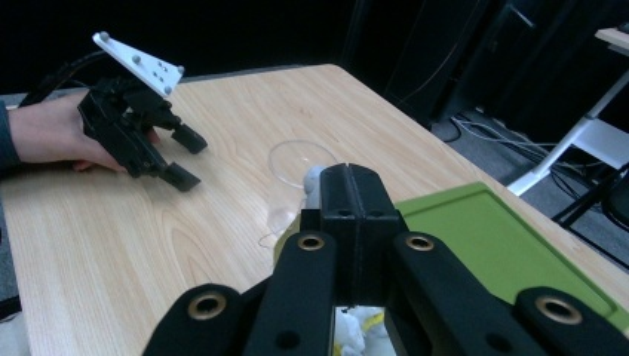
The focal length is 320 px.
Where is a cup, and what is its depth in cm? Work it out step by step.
Location: (300, 157)
Edges: (269, 227), (310, 143)
Size in the image = √((310 - 269)² + (227 - 143)²) = 93 px
Real size ≈ 10.6 cm
Depth = focal length × real size / size in the image = 320 × 10.6 / 93 = 36.5 cm
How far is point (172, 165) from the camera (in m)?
0.347
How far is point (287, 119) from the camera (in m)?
0.538
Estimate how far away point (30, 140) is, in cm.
30.5
